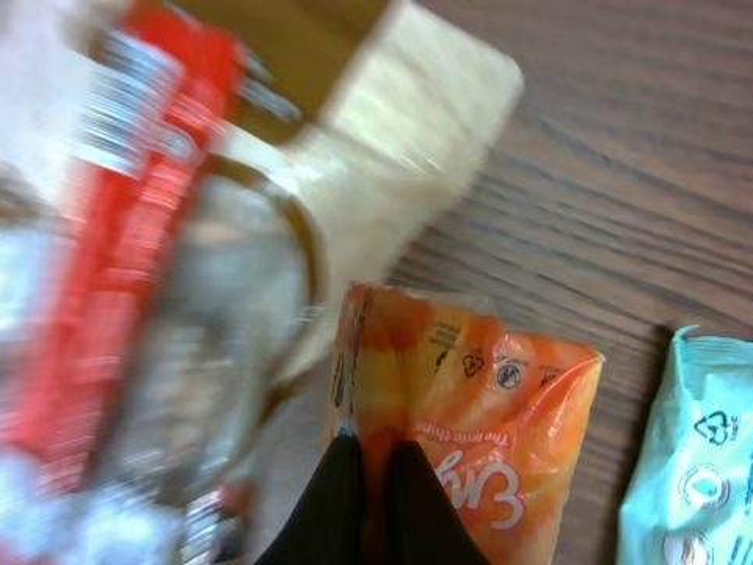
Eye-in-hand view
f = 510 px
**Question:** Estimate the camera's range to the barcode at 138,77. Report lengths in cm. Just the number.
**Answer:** 12.8

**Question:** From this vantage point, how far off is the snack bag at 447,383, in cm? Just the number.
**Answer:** 9.4

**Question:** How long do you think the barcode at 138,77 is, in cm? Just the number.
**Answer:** 3.3

